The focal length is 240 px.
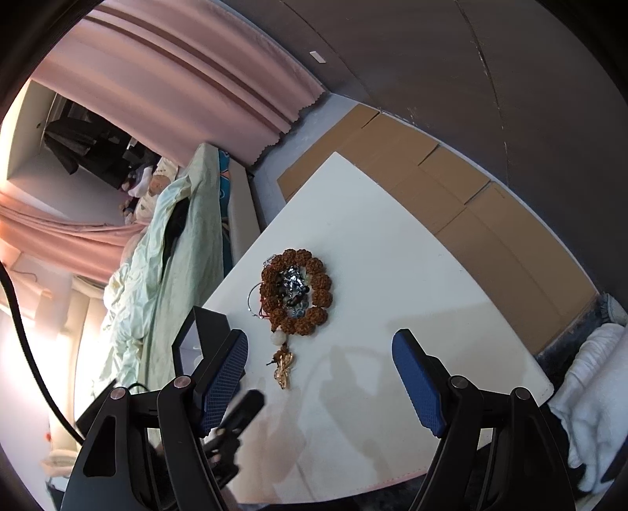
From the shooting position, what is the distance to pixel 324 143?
3.851 feet

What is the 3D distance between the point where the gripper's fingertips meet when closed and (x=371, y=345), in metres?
0.082

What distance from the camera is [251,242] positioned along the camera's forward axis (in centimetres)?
92.4

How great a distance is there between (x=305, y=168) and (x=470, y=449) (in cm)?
130.2

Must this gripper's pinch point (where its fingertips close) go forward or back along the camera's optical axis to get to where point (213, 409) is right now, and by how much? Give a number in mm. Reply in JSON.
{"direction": "back", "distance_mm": 60}

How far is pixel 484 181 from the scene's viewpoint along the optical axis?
0.558 metres

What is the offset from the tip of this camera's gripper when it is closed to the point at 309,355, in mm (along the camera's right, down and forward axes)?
(-9, 49, 104)

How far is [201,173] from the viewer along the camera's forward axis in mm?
1004

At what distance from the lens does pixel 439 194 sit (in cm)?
65.5

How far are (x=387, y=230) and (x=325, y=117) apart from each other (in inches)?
55.43

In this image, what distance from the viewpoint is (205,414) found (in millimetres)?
64

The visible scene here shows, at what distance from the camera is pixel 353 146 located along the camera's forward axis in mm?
1007

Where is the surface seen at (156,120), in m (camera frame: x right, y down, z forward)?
(-1.051, -0.974, 1.085)

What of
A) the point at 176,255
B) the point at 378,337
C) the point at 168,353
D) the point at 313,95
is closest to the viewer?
the point at 378,337

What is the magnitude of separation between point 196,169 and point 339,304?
1.226 meters

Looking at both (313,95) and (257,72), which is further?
(313,95)

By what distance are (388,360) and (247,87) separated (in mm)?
1608

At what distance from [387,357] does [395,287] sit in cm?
5.9

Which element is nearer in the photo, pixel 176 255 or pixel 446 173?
pixel 446 173

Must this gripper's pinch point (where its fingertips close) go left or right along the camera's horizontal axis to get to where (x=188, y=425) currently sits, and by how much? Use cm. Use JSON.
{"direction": "left", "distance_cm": 3.9}

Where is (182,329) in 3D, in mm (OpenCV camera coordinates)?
(-216, 95, 337)

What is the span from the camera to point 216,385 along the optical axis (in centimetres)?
7.5

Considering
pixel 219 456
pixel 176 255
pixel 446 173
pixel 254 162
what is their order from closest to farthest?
pixel 219 456 < pixel 446 173 < pixel 176 255 < pixel 254 162

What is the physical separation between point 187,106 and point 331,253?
1.548 metres

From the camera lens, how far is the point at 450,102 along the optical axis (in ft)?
1.480

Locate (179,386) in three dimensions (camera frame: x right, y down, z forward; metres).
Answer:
(-0.048, 0.040, 0.067)

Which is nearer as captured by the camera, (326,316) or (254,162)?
(326,316)
